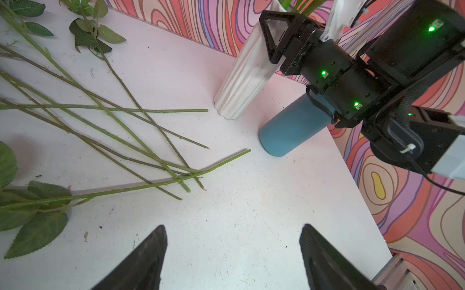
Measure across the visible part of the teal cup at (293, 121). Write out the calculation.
True size ≈ 8.8 cm
Edges: (284, 108), (307, 139)
Apparent size = sqrt((307 - 284)^2 + (139 - 108)^2) = 39 px
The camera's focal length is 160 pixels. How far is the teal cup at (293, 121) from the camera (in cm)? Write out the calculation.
Distance = focal length * true size / apparent size = 160 * 8.8 / 39 = 36.1 cm
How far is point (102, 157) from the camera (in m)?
0.25
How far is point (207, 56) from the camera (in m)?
0.50
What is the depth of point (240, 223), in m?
0.31
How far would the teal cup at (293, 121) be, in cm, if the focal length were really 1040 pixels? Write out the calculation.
Distance = focal length * true size / apparent size = 1040 * 8.8 / 39 = 234.7 cm
